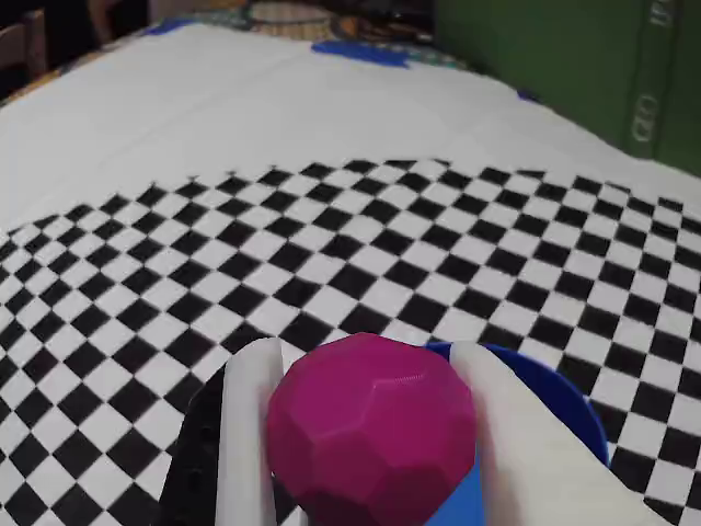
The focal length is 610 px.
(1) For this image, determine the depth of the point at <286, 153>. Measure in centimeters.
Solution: 40.5
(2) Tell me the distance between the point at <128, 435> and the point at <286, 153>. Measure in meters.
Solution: 0.238
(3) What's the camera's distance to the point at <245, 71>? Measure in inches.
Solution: 21.0
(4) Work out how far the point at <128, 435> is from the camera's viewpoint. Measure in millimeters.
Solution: 223
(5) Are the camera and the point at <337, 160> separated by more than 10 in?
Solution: yes
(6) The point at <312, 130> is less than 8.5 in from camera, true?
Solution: no
